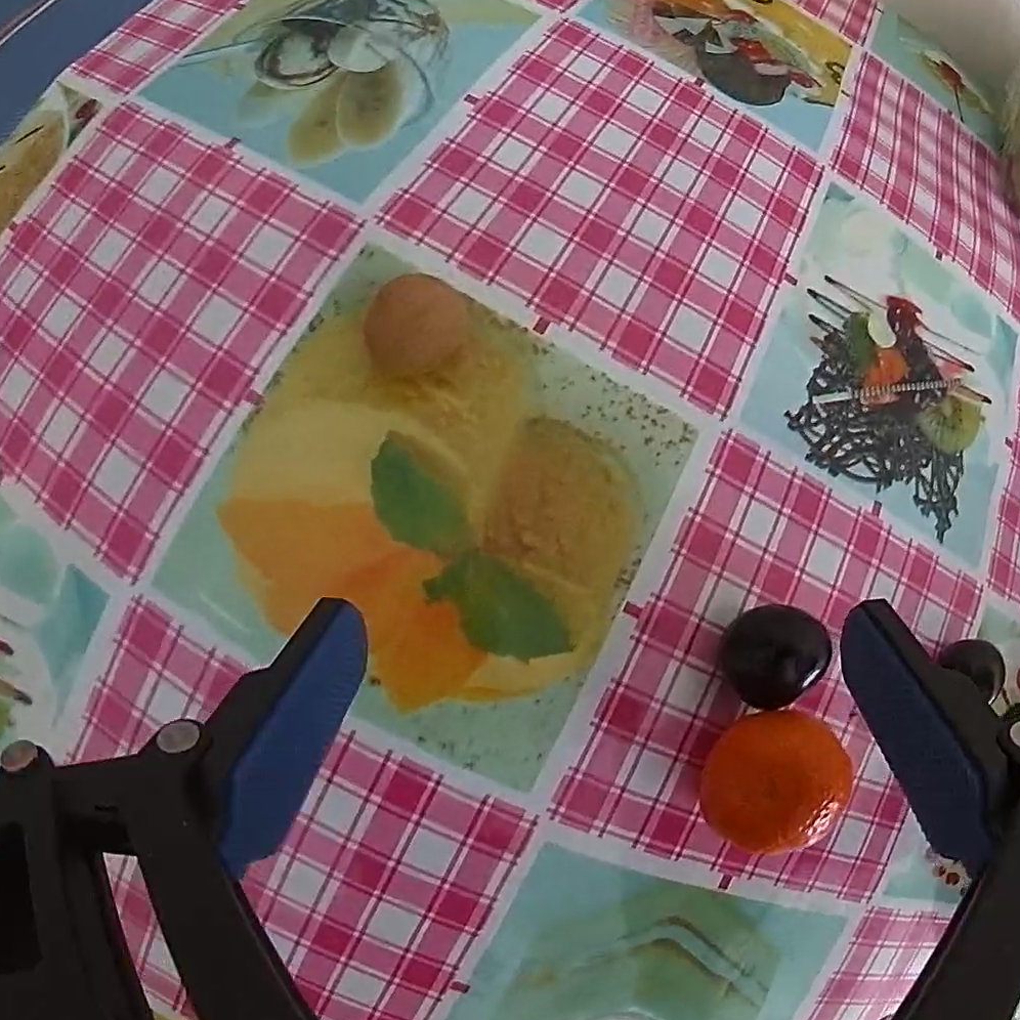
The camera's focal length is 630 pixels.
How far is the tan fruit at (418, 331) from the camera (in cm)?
15.8
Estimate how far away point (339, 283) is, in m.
0.166
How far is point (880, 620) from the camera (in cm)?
10.0
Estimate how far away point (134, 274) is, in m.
0.149
